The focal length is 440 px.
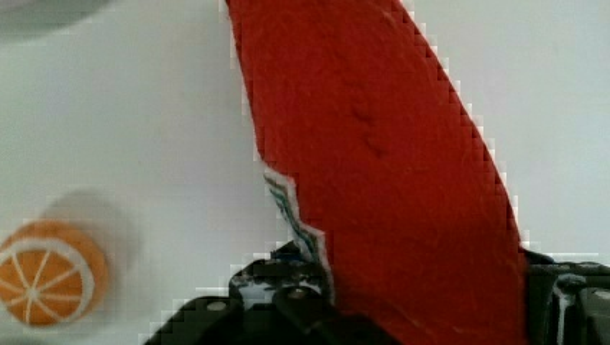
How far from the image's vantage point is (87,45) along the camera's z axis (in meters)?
0.21

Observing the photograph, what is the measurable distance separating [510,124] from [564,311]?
4.79 inches

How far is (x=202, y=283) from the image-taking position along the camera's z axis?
8.28 inches

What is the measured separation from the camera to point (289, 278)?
119 mm

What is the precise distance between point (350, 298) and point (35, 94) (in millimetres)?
178

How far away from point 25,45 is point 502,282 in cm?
22.4

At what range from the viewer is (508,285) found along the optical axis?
0.13 meters

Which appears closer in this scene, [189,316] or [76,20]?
[189,316]

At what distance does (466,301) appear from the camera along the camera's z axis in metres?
0.12

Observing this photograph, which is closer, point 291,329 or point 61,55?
point 291,329

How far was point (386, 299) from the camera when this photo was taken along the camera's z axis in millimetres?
123

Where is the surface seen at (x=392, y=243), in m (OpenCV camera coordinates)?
(0.023, 0.021, 0.125)

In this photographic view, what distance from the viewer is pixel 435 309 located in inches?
4.84

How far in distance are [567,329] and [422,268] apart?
1.60 inches

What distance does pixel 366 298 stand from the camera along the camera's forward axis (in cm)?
12.3

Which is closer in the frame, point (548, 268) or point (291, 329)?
point (291, 329)

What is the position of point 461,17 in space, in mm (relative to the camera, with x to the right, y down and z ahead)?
(75, -75, 223)

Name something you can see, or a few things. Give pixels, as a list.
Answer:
- ketchup [389,166]
